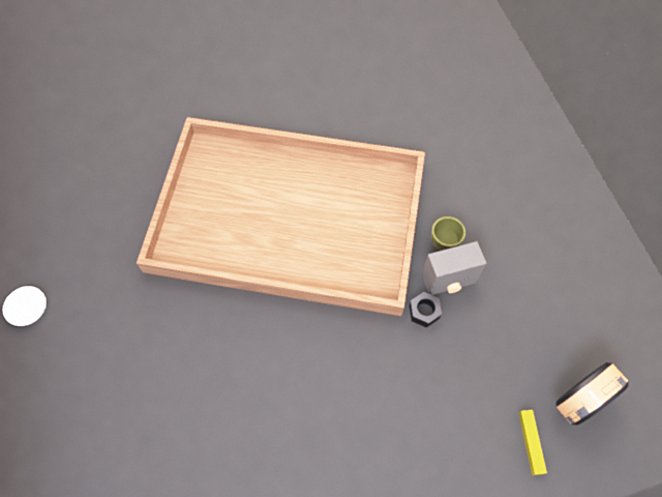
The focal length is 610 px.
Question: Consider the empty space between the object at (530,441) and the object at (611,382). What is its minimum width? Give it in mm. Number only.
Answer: 28

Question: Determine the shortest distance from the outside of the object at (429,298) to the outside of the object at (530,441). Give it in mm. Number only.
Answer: 154

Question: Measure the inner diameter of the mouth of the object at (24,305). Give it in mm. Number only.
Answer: 51

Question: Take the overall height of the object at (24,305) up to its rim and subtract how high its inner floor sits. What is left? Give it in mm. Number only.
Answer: 8

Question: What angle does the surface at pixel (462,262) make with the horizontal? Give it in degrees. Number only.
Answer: 0

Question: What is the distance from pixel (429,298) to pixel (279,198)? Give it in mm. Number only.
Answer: 264

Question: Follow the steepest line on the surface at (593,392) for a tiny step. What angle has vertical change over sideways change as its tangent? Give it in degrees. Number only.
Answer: 22

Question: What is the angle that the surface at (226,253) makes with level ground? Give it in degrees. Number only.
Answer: 0

